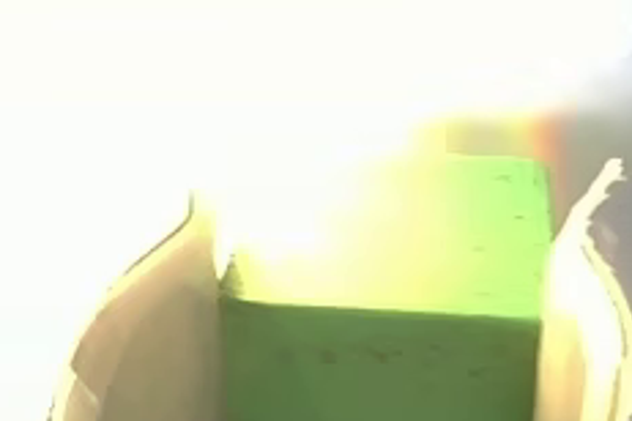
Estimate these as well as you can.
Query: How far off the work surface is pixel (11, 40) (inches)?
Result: 0.0
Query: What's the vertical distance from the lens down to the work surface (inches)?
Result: 6.8
